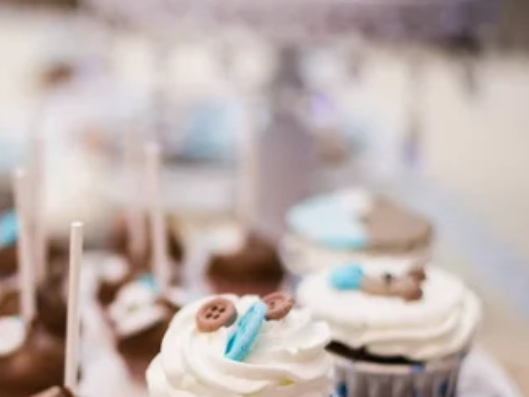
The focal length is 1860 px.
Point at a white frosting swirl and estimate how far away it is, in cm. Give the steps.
Location: (247, 381)
Edges: (147, 377), (331, 364)
Apparent span = sqrt((331 - 147)**2 + (377 - 364)**2) = 184 px
Physical span ~ 6.6 cm
Distance = focal length * physical span / apparent span = 1860 * 6.6 / 184 = 66.7 cm
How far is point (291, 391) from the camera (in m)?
0.663
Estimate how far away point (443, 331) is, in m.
0.723
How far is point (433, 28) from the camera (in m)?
0.935
